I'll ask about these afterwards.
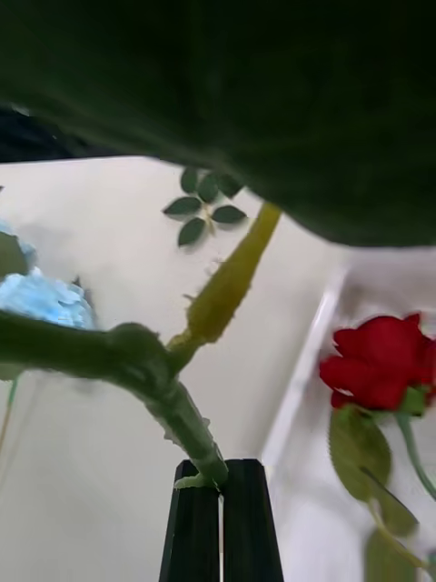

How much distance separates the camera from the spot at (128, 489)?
~339 millimetres

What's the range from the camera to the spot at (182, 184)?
~488 millimetres

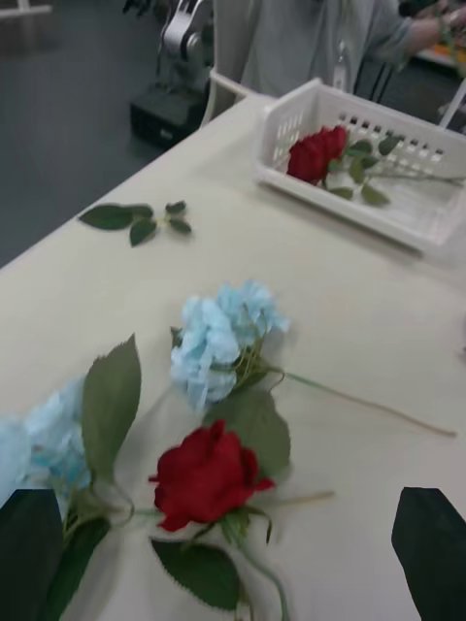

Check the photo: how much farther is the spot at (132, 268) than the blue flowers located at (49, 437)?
~212 millimetres

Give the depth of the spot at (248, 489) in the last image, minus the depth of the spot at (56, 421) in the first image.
-139 millimetres

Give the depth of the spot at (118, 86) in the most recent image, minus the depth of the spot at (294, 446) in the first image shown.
2493 millimetres

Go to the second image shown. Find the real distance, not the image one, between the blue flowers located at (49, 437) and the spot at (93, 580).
~109 millimetres

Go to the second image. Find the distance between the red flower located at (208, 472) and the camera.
~262 millimetres

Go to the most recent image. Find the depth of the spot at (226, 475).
~268 millimetres

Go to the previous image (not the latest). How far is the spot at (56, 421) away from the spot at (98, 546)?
~140 millimetres

